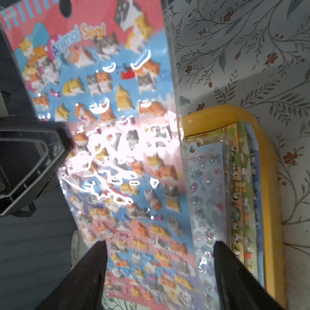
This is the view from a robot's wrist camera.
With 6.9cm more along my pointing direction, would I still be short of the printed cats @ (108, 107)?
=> No.
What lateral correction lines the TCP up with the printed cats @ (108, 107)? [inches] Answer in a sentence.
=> The lateral offset of the printed cats @ (108, 107) from the gripper fingertips is 1.2in to the left.
